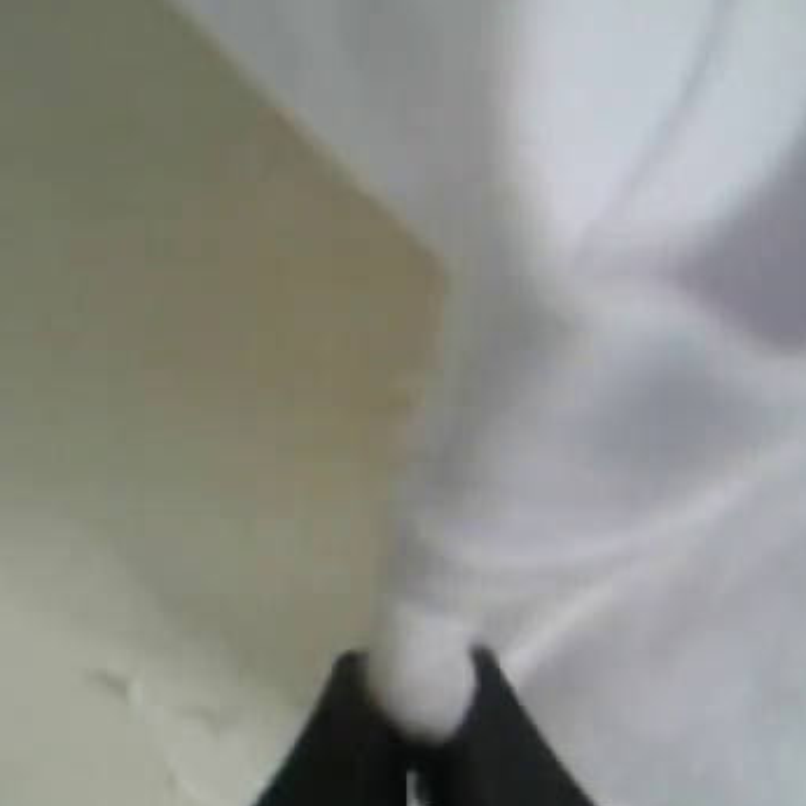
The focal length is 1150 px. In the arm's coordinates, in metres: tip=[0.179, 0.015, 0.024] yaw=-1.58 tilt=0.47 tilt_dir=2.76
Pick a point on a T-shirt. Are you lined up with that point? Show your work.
T-shirt: pixel (781, 386)
Where the gripper would land: (474, 441)
Gap right in the picture ≈ 0.037 m
Gap up in the picture ≈ 0.011 m
Picture right, in the arm's axes = (cos(yaw), sin(yaw)) = (cos(-1.58), sin(-1.58)) = (-0.009, -1.000)
Picture up, in the arm's axes = (-sin(yaw), cos(yaw)) = (1.000, -0.009)
Move = gap right × picture right + gap up × picture up = 0.037 × (-0.009, -1.000) + 0.011 × (1.000, -0.009) = (0.011, -0.037) m
Target = tip + move = (0.179, 0.015) + (0.011, -0.037) = (0.190, -0.022) m
Distance to move = √(0.011² + (-0.037)²) = 0.039 m
Lined up (within 0.02 m)? 0.039 ≥ 0.02, so no
